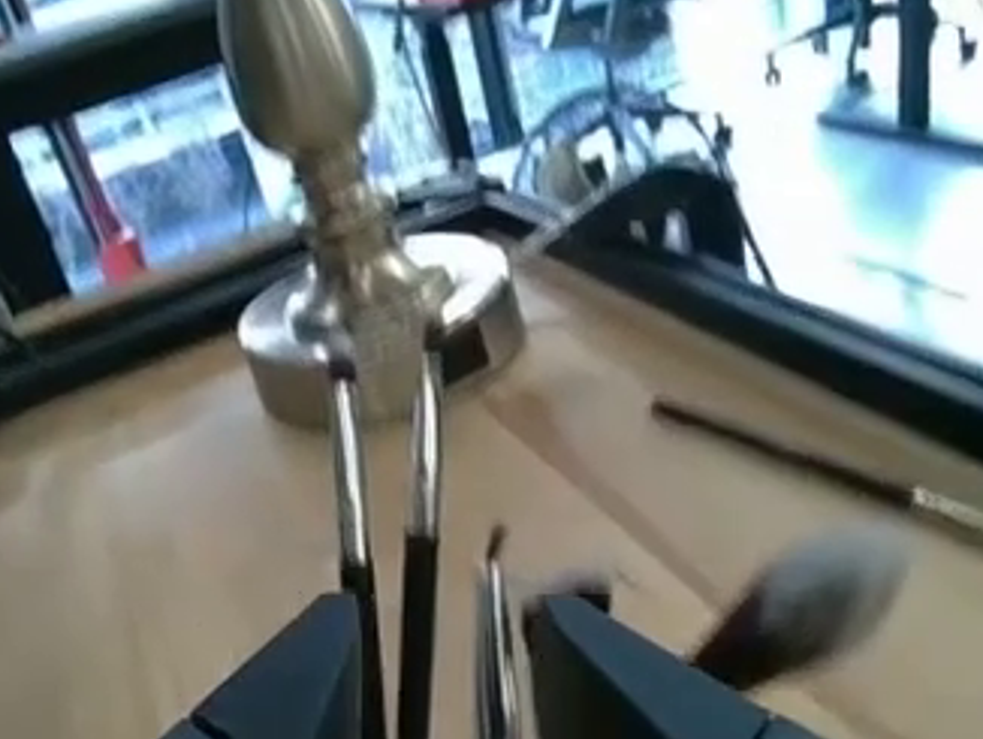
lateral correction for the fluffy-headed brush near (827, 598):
1.4 in to the right
